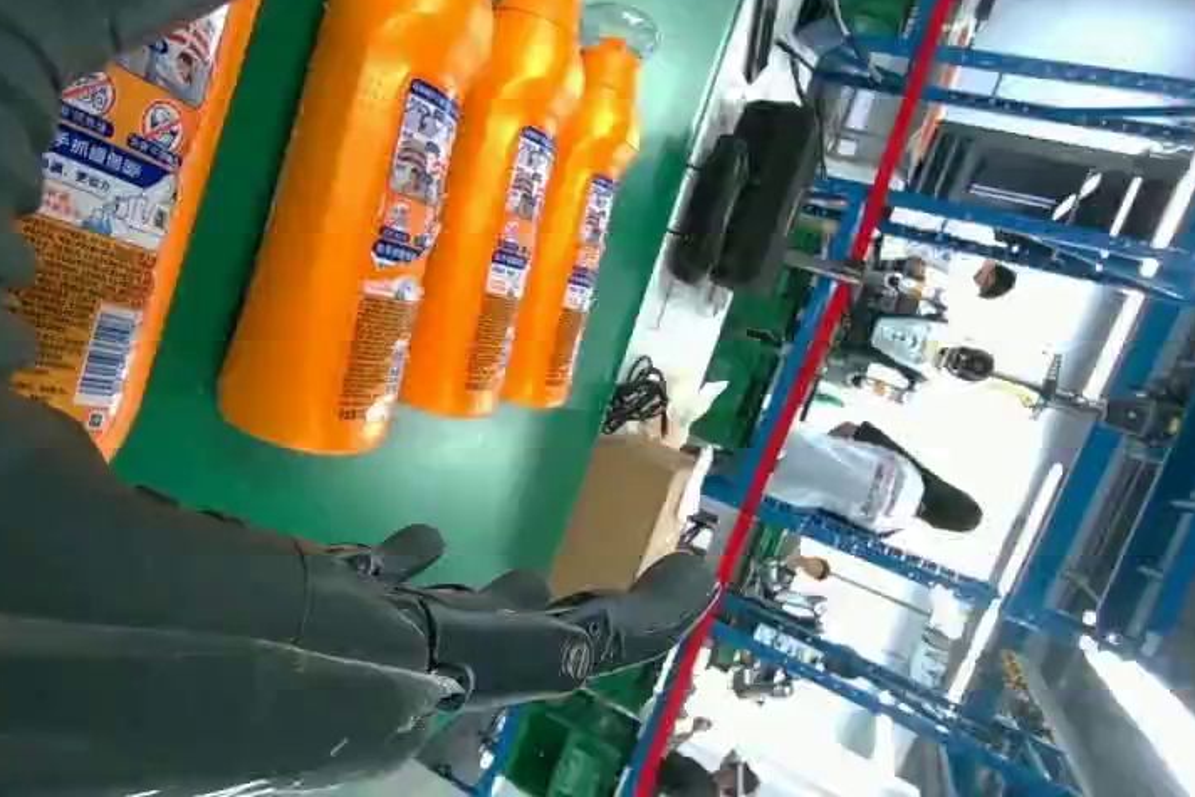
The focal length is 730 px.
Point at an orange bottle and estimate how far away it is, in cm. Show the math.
Pixel: (598, 135)
Edge pixels: (534, 406), (625, 42)
Span in pixels = √((625 − 534)² + (406 − 42)²) = 375 px
Actual span ≈ 26.6 cm
Distance from the camera = focal length × actual span ÷ span in pixels = 730 × 26.6 ÷ 375 = 51.8 cm
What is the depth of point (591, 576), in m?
0.93
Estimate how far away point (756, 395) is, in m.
2.49
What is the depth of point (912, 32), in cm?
222.6
